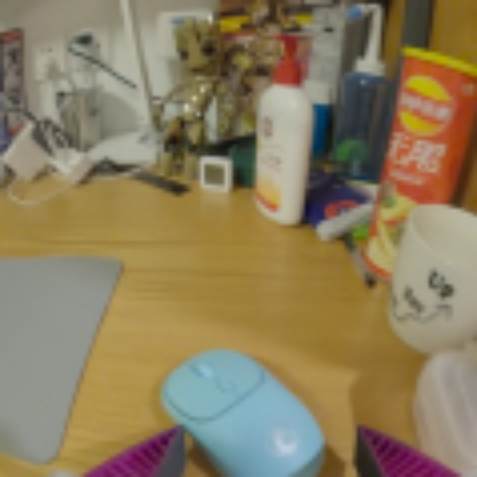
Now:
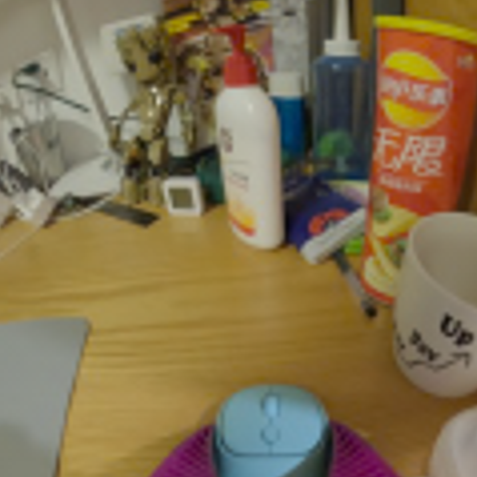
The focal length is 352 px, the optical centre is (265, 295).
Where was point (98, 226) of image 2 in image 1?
[131, 190]
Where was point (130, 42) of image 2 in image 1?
[187, 31]
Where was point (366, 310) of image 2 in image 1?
[367, 281]
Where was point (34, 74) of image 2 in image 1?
[86, 44]
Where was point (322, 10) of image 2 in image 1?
[358, 31]
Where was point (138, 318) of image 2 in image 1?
[169, 264]
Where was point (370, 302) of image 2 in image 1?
[371, 275]
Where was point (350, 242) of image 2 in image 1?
[358, 228]
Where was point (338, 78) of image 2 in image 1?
[364, 92]
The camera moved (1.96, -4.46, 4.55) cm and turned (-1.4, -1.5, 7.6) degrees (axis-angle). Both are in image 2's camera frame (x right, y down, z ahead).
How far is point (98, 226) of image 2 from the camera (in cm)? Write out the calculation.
Same point in image 1: (131, 190)
Lens distortion: too large to triangulate
Depth by eye ~ 39.5 cm
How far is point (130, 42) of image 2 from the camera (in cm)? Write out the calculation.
Same point in image 1: (187, 31)
Lens distortion: too large to triangulate
Depth by eye ~ 32.2 cm
